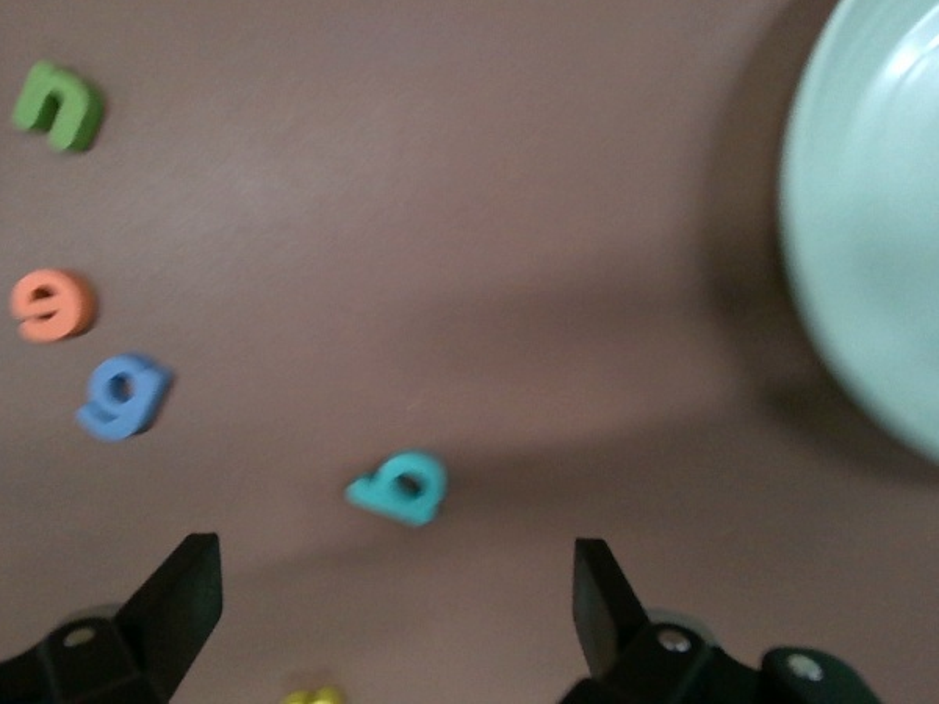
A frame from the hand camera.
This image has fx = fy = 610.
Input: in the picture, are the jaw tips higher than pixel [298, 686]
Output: yes
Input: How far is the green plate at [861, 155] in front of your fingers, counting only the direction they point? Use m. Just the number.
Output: 0.042
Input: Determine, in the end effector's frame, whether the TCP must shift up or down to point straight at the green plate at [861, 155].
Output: up
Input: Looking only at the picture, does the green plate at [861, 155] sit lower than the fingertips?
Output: no
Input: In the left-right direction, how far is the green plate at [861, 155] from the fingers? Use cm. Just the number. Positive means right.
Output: 14.7
